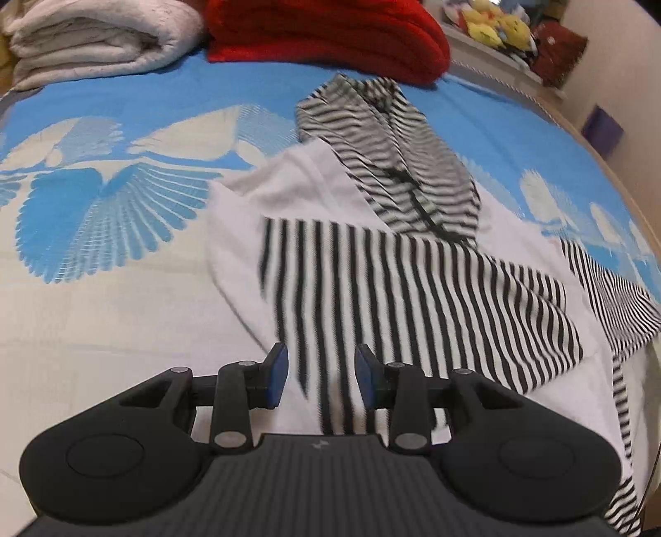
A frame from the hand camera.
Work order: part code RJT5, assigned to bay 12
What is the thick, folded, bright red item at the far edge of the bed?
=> A folded blanket
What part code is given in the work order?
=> RJT5
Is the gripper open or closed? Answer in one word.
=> Open
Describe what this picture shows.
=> A black gripper is held over a striped garment spread on a bed with a blue and white patterned sheet, with folded blankets at the far side.
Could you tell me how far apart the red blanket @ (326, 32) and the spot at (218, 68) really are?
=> 23.5 cm
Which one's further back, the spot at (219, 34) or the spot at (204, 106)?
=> the spot at (219, 34)
